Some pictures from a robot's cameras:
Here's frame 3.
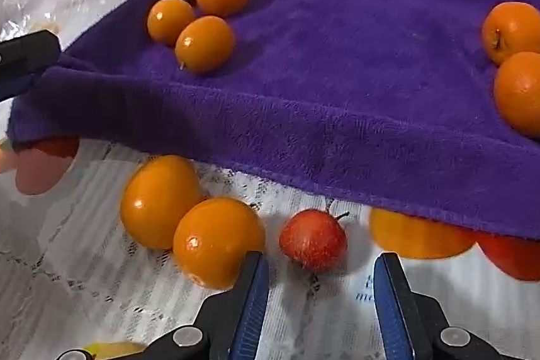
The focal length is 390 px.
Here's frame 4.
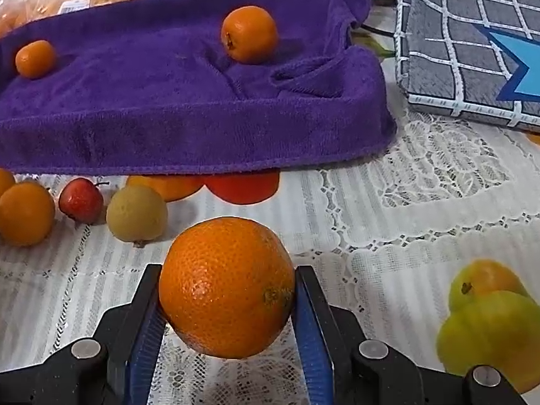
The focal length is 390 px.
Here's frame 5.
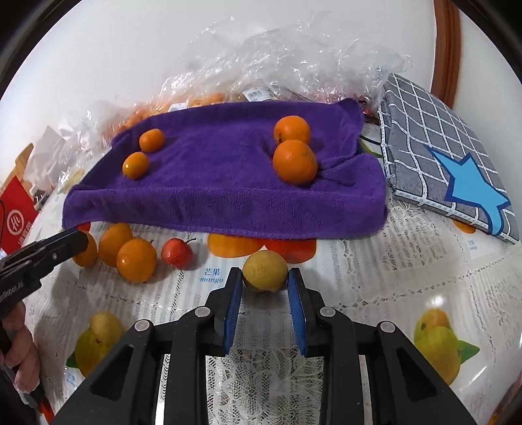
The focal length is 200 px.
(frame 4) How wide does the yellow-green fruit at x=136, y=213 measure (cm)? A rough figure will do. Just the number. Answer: 3
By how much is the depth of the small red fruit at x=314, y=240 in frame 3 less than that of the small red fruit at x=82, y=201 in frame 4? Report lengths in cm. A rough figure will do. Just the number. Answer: 5
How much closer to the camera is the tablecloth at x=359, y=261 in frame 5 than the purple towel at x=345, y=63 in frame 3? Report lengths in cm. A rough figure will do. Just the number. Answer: 9
